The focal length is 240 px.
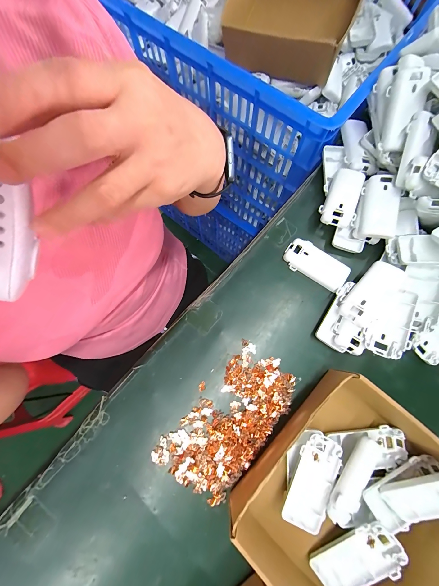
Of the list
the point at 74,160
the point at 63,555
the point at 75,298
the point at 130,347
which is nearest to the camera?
the point at 74,160

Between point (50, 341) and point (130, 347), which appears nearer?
point (50, 341)

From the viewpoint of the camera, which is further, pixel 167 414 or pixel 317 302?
pixel 317 302

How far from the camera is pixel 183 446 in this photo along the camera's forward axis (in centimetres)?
30.4

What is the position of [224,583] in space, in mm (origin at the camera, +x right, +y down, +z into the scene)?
(6, 331, 272)

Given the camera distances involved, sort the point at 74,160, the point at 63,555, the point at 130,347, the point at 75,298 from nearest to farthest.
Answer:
the point at 74,160
the point at 75,298
the point at 63,555
the point at 130,347

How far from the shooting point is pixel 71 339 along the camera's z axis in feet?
0.937

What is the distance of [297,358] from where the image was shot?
0.332 m

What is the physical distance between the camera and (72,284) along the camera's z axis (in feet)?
0.783

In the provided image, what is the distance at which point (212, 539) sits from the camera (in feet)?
0.924

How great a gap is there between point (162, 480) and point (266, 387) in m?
0.172

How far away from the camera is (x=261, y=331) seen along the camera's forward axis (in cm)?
34.0

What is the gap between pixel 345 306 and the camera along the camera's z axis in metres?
0.320

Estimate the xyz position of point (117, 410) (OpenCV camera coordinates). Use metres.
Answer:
(-0.135, 0.156, 0.316)

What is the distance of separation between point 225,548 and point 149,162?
40.0 centimetres

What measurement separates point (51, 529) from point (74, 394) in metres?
0.634

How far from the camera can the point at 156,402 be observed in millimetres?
318

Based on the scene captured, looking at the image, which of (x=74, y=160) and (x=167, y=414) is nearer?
(x=74, y=160)

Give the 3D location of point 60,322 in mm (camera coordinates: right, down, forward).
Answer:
(-169, 32, 254)

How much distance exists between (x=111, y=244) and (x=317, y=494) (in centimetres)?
35.8

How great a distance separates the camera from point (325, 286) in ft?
1.139

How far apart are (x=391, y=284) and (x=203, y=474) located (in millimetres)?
348

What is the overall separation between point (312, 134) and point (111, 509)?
0.581 m
